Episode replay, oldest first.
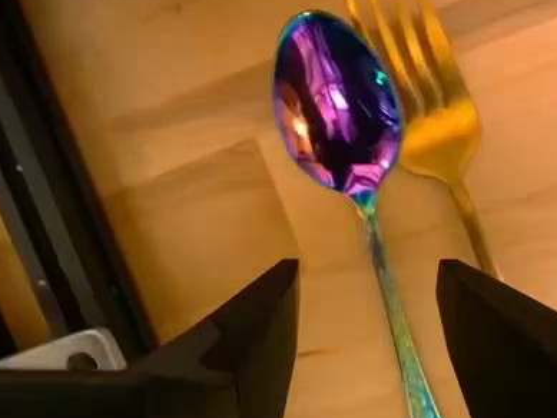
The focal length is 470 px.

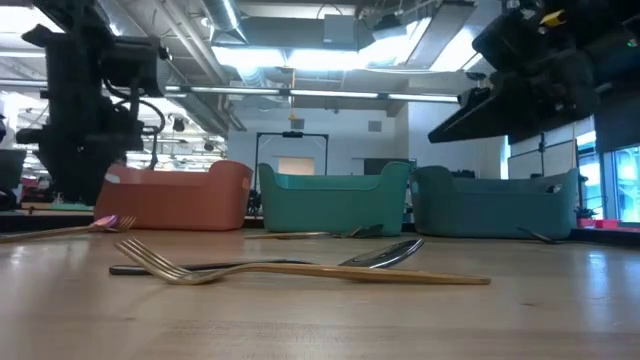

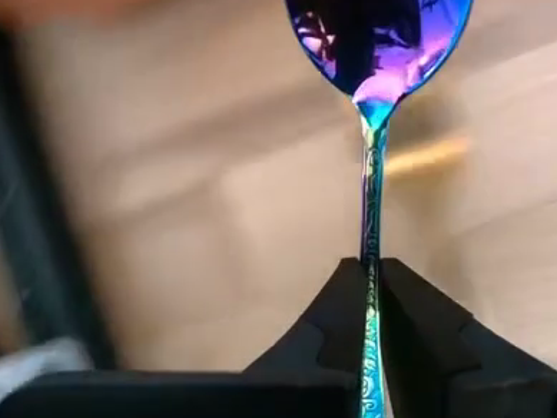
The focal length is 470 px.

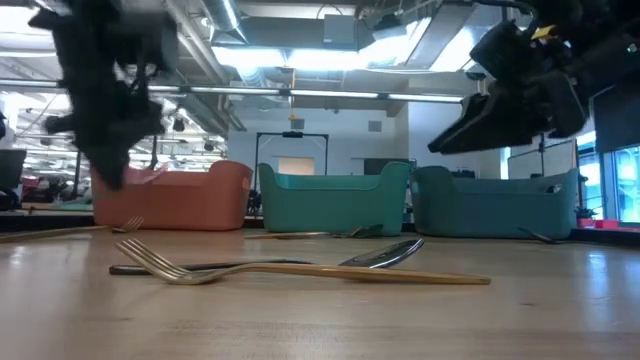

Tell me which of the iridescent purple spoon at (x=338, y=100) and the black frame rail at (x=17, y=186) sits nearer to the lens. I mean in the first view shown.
iridescent purple spoon

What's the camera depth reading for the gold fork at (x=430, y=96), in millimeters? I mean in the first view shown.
119

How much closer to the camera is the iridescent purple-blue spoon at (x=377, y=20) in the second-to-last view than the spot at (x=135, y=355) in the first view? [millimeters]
44

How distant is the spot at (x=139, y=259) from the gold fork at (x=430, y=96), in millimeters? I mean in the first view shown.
94

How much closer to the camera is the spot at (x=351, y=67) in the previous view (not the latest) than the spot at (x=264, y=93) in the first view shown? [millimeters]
31

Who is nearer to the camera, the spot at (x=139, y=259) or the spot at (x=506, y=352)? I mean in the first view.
spot at (x=506, y=352)

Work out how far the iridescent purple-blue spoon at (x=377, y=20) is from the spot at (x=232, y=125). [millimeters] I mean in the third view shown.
66

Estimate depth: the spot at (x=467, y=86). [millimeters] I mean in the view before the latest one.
133

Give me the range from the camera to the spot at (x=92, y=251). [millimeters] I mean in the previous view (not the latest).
157

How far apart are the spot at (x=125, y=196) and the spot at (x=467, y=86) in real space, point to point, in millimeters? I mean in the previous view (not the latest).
113

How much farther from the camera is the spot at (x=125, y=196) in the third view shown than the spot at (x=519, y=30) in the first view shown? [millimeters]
40

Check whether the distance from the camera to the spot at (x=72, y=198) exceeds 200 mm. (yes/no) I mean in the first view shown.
No

